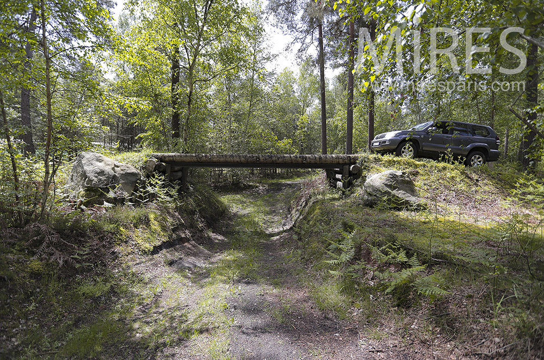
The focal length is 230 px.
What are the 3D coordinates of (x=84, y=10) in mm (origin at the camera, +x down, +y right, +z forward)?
(-3383, -3752, 4520)

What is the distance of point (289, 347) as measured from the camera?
318 cm

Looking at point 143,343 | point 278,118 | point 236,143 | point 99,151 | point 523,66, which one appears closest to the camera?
point 143,343

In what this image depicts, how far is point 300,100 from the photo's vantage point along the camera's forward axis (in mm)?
32812

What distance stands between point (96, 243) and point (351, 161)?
8.62 metres

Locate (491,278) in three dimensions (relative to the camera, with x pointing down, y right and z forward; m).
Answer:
(1.28, 2.86, 2.95)

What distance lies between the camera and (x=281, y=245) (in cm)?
815

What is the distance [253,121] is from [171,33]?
43.1 ft

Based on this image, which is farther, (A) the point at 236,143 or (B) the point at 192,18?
(A) the point at 236,143

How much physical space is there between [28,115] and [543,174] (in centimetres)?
1717

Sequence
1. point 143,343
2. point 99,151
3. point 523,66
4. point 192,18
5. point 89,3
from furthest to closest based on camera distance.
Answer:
point 192,18 → point 99,151 → point 89,3 → point 523,66 → point 143,343

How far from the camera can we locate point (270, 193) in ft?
66.0

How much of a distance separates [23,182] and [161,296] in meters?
3.72

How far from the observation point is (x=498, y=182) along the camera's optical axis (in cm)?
866

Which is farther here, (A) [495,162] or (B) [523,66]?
(A) [495,162]

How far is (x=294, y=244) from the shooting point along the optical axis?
7652 mm

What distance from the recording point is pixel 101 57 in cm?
503

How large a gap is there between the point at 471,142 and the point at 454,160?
983mm

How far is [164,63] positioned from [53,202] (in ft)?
29.1

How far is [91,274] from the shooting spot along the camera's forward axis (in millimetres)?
4367

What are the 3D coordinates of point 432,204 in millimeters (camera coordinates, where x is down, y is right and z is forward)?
(780, 5065, 7133)

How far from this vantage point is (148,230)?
6273 mm
